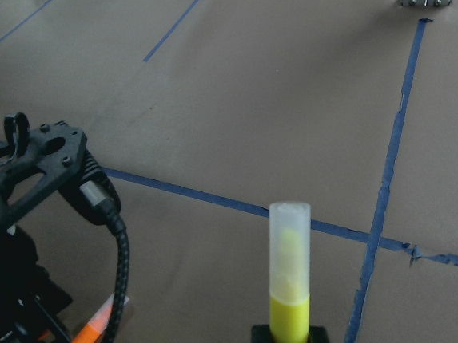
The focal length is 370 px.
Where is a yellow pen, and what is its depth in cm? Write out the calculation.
Position in the image: (290, 217)
Opposite edges: (269, 272), (308, 272)
Apparent span = 308 - 269 = 39 px
Real span ≈ 1.5 cm
Depth = focal length · real span / apparent span = 370 · 1.5 / 39 = 14.2 cm
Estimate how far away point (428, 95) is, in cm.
42.1
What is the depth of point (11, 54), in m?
0.70
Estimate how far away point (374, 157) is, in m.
0.38
